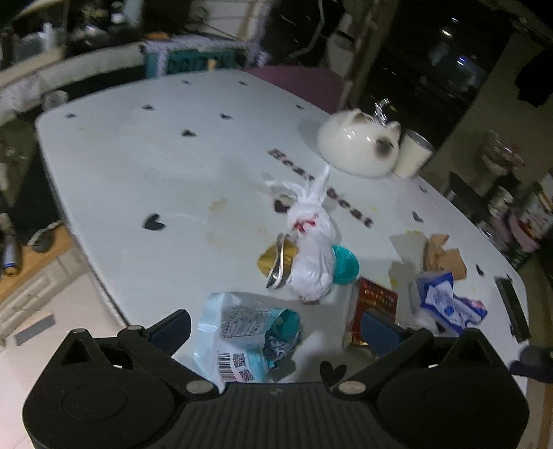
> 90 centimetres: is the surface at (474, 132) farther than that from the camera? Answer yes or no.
Yes
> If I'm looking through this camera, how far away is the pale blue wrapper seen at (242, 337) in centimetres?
Maybe 17.2 centimetres.
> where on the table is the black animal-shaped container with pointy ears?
the animal-shaped container with pointy ears is white, not black, and it's near the far right edge of the table.
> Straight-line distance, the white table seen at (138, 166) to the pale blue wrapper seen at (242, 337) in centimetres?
That's roughly 29.5 centimetres.
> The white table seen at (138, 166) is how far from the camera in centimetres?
The white table seen at (138, 166) sits about 32.2 centimetres away.
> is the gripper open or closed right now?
it's open
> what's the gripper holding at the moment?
nothing, it looks empty
